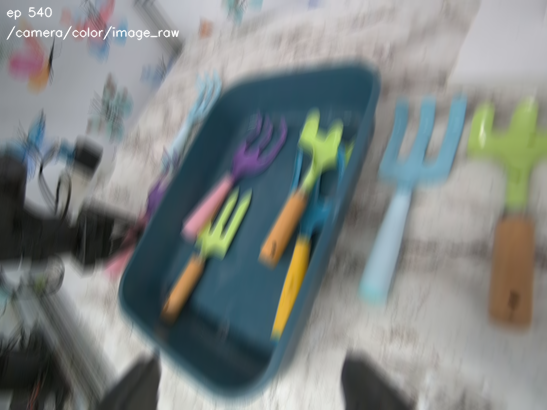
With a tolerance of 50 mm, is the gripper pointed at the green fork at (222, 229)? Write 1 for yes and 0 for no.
0
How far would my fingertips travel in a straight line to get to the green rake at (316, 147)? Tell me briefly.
Roughly 272 mm.
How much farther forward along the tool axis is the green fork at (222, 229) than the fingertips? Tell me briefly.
About 267 mm.
